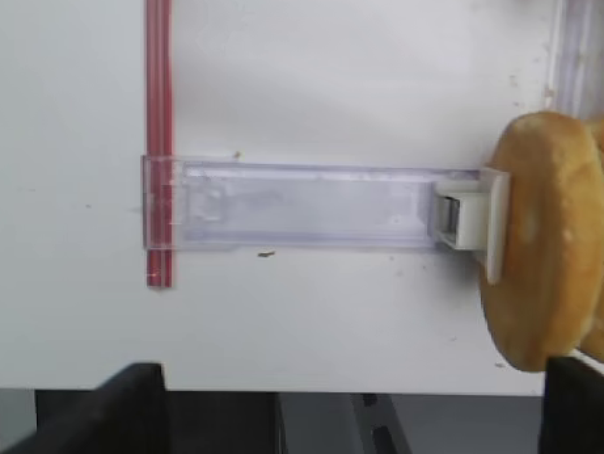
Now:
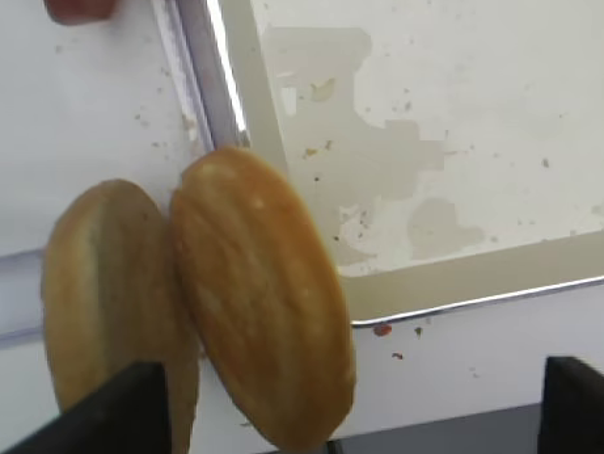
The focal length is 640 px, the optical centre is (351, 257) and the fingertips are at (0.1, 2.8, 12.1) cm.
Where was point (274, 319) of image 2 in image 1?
out of view
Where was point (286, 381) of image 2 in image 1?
out of view
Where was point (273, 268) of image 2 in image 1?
out of view
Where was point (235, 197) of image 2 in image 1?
out of view
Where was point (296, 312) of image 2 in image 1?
out of view
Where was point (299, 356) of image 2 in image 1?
out of view
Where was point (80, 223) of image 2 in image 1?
[582, 133]
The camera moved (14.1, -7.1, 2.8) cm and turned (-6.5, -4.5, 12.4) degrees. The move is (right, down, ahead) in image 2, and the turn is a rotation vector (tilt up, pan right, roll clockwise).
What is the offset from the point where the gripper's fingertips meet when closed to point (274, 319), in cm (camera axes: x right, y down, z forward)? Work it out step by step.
Match in image 1: out of view, so can't triangulate
Depth by eye ≈ 16.4 cm
Right of the camera = (x - centre x) · depth / focal length = (274 - 351) · 16.4 / 640 = -2.0 cm
Down from the camera = (y - centre y) · depth / focal length = (319 - 257) · 16.4 / 640 = 1.6 cm
Offset = (right, down, depth) - fingertips = (-2.0, 1.6, 16.4) - (0.1, 2.8, 12.1) = (-2.1, -1.2, 4.3) cm
Would closing now pinch that exact spot? no
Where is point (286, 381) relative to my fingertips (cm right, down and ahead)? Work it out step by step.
Match in image 1: out of view, so can't triangulate
Depth by eye ≈ 16.9 cm
Right of the camera = (x - centre x) · depth / focal length = (286 - 351) · 16.9 / 640 = -1.7 cm
Down from the camera = (y - centre y) · depth / focal length = (381 - 257) · 16.9 / 640 = 3.3 cm
Offset = (right, down, depth) - fingertips = (-1.7, 3.3, 16.9) - (0.1, 2.8, 12.1) = (-1.8, 0.5, 4.8) cm
Would closing now pinch that exact spot? no
